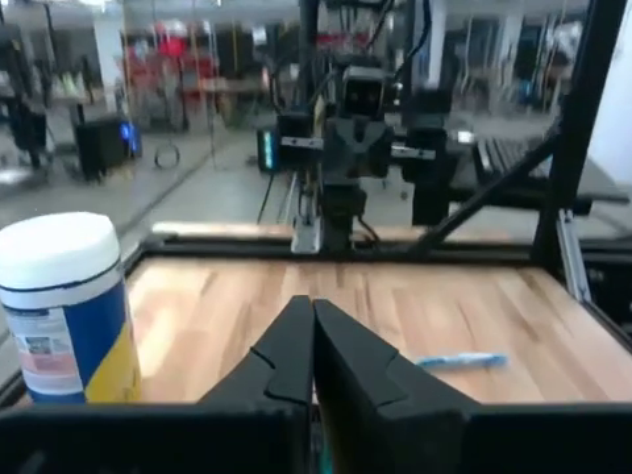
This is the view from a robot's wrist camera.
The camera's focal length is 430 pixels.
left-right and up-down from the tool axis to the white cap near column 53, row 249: left by 8 inches, then down by 3 inches
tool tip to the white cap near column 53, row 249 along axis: 9 inches
